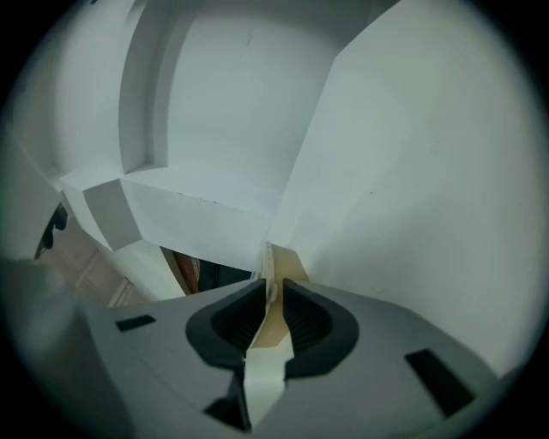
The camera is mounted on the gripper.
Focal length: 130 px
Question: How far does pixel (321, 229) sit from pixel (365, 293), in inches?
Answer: 3.3 inches

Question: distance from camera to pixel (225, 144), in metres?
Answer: 0.462 metres

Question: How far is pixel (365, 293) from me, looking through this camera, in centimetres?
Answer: 6.4 centimetres

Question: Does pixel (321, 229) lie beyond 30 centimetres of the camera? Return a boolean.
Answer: false

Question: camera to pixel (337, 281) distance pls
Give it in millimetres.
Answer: 93 millimetres

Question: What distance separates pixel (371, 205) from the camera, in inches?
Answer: 3.1 inches

